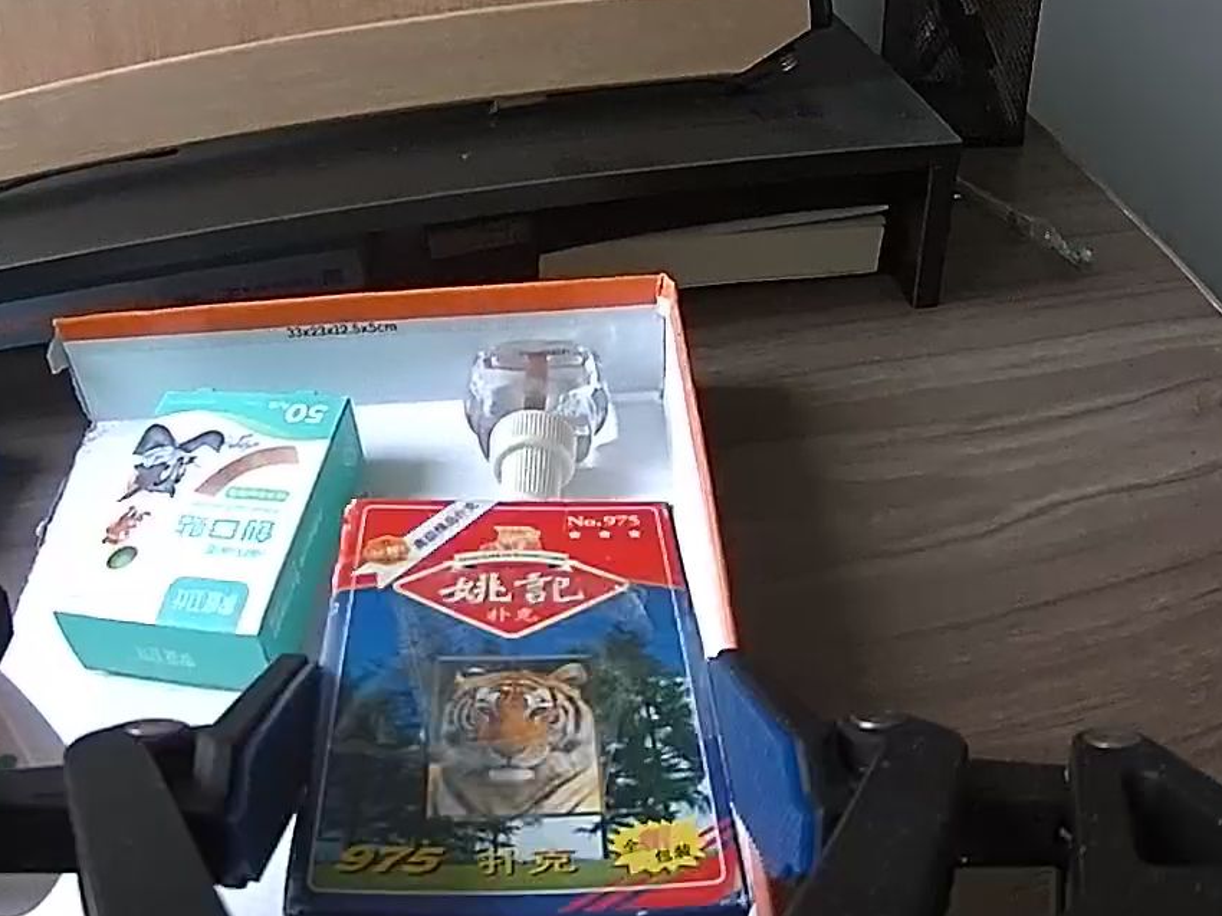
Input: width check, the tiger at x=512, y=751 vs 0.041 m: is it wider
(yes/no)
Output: no
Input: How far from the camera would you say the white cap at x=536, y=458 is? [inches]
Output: Maybe 13.3 in.
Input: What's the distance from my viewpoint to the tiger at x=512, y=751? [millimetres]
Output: 129 mm from the camera.
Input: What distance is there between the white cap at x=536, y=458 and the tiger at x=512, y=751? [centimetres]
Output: Somewhere around 21.0 cm.
